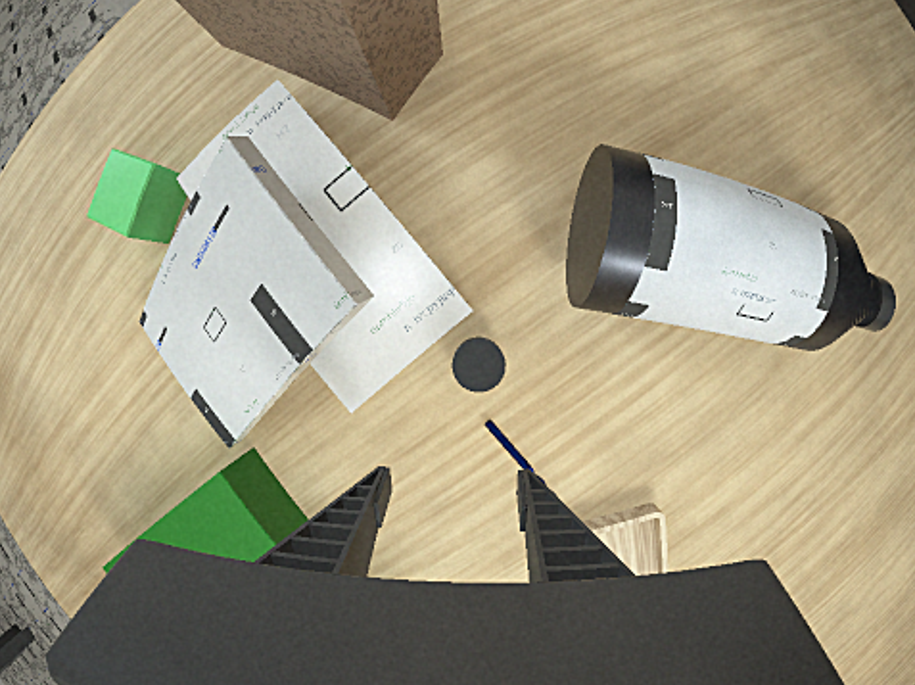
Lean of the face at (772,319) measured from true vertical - 42°
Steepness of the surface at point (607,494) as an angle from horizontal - 0°
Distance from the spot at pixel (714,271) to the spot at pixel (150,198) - 243mm
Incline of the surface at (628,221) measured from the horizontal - 5°
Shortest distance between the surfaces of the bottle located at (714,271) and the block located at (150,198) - 194mm
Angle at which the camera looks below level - 85°
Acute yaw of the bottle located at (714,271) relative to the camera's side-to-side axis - 7°
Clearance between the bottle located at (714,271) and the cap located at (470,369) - 36mm
